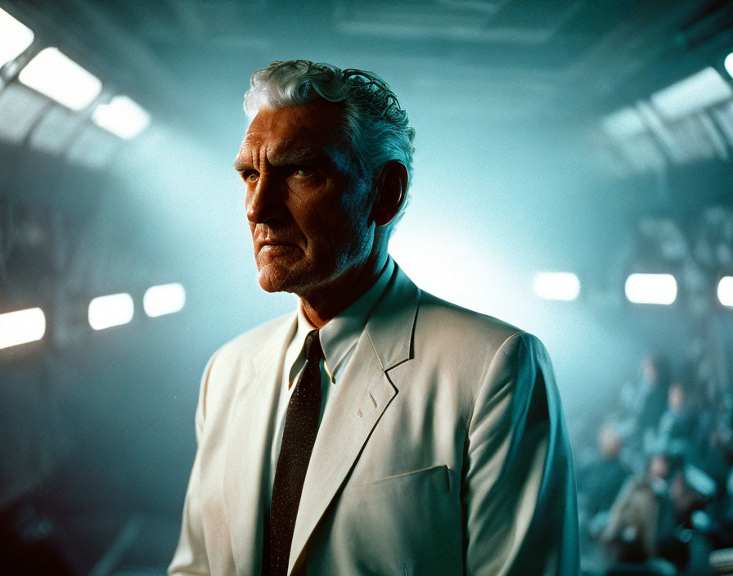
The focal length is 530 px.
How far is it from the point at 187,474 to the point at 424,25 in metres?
2.01

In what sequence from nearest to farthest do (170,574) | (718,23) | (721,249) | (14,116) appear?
(170,574)
(14,116)
(718,23)
(721,249)

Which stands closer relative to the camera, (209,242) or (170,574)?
(170,574)

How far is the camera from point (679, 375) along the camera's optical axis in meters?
2.88

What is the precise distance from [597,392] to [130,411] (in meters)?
2.25

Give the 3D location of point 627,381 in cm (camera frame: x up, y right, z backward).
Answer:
(-50, 140, -281)

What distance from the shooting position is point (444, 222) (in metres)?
2.15

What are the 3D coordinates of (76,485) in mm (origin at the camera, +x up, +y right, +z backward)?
(-798, -1171, -2121)

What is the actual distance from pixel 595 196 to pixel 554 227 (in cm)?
33

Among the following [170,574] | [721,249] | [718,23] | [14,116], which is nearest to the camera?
[170,574]

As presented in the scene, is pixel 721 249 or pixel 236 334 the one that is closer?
pixel 236 334

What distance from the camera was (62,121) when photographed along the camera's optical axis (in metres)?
1.91

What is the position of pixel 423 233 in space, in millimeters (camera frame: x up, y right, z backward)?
(219, 229, -2111)

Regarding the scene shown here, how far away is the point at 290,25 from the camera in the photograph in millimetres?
1991

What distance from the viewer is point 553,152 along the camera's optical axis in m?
2.47

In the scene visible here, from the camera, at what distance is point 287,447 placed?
93 centimetres

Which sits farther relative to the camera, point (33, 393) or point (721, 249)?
point (721, 249)

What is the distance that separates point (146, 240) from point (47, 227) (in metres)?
0.35

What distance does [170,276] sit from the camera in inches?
83.6

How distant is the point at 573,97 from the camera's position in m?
2.40

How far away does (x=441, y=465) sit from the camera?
2.74ft

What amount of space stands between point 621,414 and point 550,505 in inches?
91.8

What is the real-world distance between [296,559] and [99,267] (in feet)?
5.55
